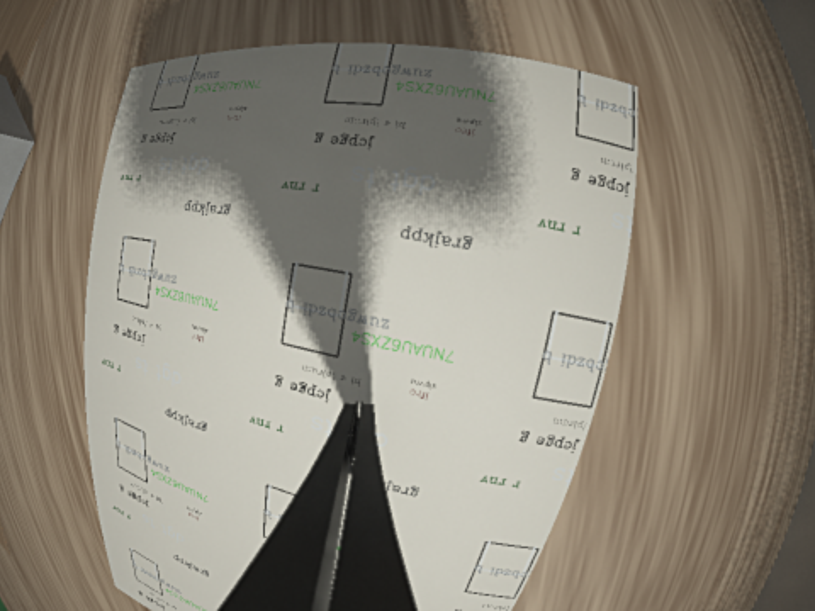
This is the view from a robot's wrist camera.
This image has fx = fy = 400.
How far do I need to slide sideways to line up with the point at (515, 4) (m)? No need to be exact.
Right: 0.05m
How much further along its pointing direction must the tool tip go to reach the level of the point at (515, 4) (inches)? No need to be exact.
About 1in
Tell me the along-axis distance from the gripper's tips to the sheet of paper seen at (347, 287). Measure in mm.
About 14mm
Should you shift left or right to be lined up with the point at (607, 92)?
Right
